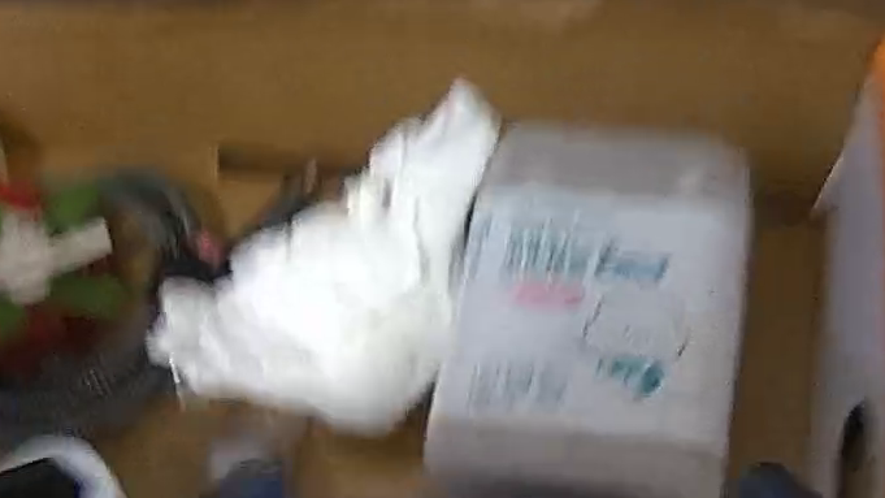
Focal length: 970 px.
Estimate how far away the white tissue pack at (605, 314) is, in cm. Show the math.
Physical size: about 6.1 cm
Edges: (460, 285), (740, 342)
Apparent size = sqrt((740 - 460)^2 + (342 - 285)^2) = 286 px
Distance = focal length * physical size / apparent size = 970 * 6.1 / 286 = 20.7 cm
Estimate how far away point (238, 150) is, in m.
0.279
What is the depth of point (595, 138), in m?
0.222
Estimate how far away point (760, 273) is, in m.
0.244
